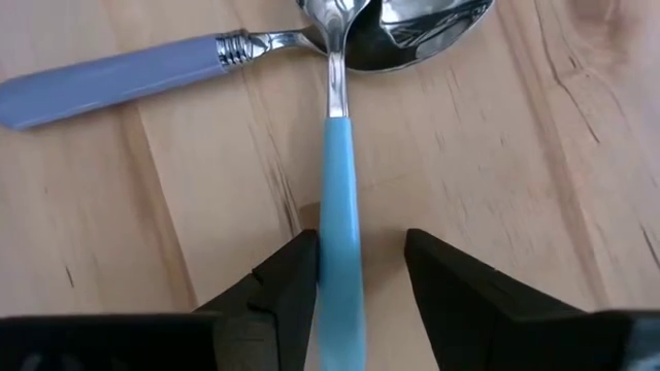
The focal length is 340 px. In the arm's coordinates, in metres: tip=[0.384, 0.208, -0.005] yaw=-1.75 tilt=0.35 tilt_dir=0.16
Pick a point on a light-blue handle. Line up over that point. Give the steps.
Light-blue handle: at (338, 206)
Where the gripper would land: (368, 243)
Offset right in the picture ≈ -0.008 m
Offset up in the picture ≈ 0.013 m
Picture right, in the arm's axes = (cos(yaw), sin(yaw)) = (cos(-1.75), sin(-1.75)) = (-0.178, -0.984)
Picture up, in the arm's axes = (-sin(yaw), cos(yaw)) = (0.984, -0.178)
Move = offset right × picture right + offset up × picture up = -0.008 × (-0.178, -0.984) + 0.013 × (0.984, -0.178) = (0.014, 0.006) m
Target = tip + move = (0.384, 0.208) + (0.014, 0.006) = (0.398, 0.214) m
Length of the move = √(0.014² + 0.006²) = 0.015 m
Lined up to begin with (within 0.02 m)? 0.015 < 0.02, so yes
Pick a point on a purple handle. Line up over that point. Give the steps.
Purple handle: at (113, 76)
Where the gripper would land: (368, 243)
Offset right in the picture ≈ -0.079 m
Offset up in the picture ≈ 0.053 m
Picture right, in the arm's axes = (cos(yaw), sin(yaw)) = (cos(-1.75), sin(-1.75)) = (-0.178, -0.984)
Picture up, in the arm's axes = (-sin(yaw), cos(yaw)) = (0.984, -0.178)
Move = offset right × picture right + offset up × picture up = -0.079 × (-0.178, -0.984) + 0.053 × (0.984, -0.178) = (0.066, 0.068) m
Target = tip + move = (0.384, 0.208) + (0.066, 0.068) = (0.450, 0.276) m
Length of the move = √(0.066² + 0.068²) = 0.095 m
Lined up to begin with (within 0.02 m)? 0.095 ≥ 0.02, so no
